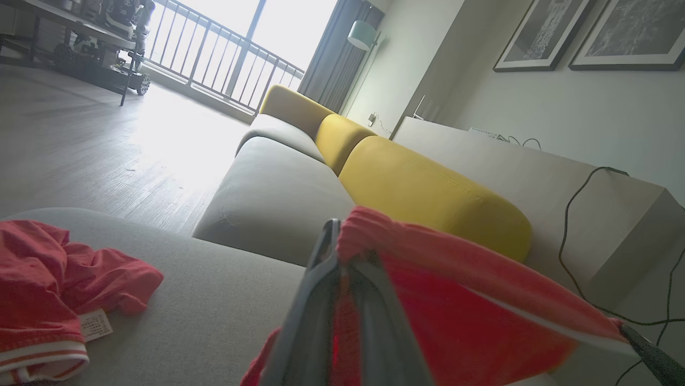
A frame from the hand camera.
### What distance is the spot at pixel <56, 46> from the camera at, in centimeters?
approx. 190.0 centimeters

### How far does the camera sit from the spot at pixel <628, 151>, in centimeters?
approx. 90.5 centimeters

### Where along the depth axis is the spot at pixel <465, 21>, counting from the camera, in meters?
approx. 1.798 meters

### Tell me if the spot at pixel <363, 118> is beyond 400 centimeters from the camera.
no

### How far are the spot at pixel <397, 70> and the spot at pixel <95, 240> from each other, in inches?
approx. 99.5 inches

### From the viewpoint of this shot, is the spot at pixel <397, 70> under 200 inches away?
yes

